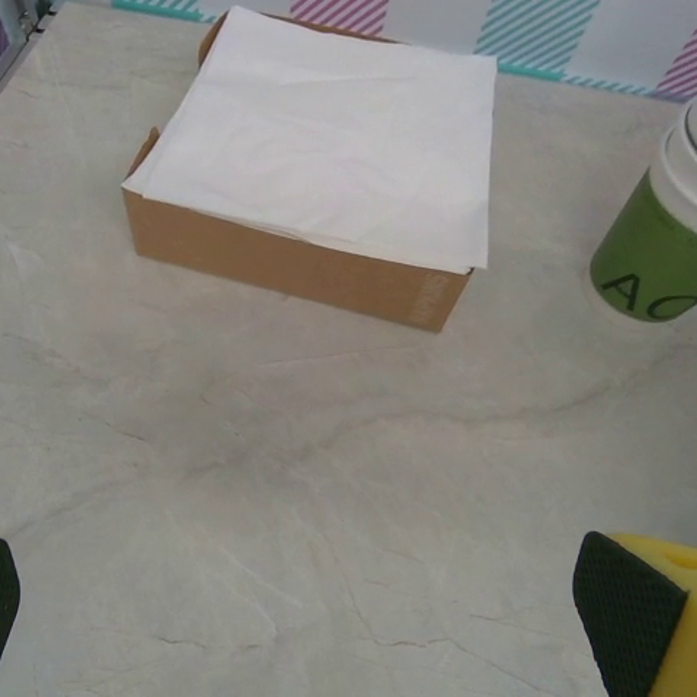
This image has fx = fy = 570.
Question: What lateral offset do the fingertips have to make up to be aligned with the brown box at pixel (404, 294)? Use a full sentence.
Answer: The sideways correction needed to align the end effector with the brown box is 2.6 in right.

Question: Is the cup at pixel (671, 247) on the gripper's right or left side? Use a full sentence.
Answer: Compared with the jaws, the cup at pixel (671, 247) is off to the right.

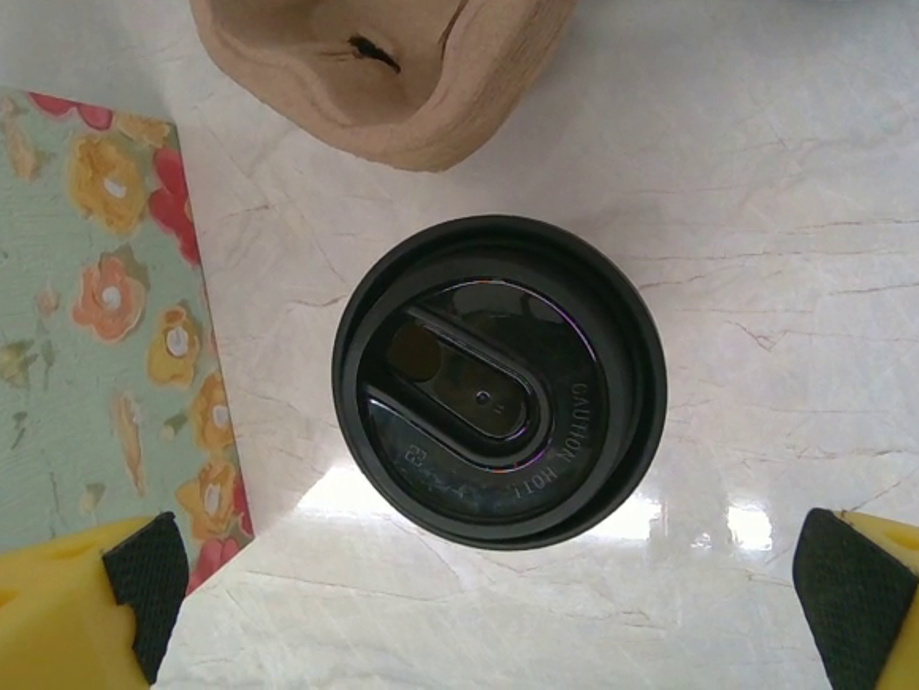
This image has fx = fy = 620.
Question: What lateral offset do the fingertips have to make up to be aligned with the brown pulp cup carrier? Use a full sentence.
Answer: The sideways correction needed to align the end effector with the brown pulp cup carrier is 1.2 in left.

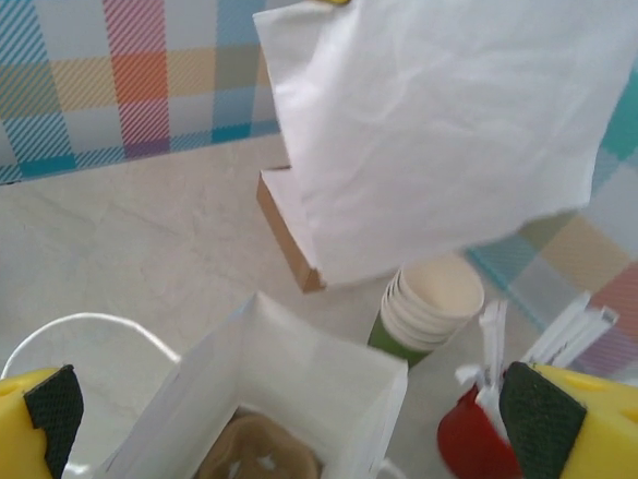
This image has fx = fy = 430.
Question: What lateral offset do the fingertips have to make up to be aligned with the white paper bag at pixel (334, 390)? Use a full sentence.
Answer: The sideways correction needed to align the end effector with the white paper bag at pixel (334, 390) is 1.4 in right.

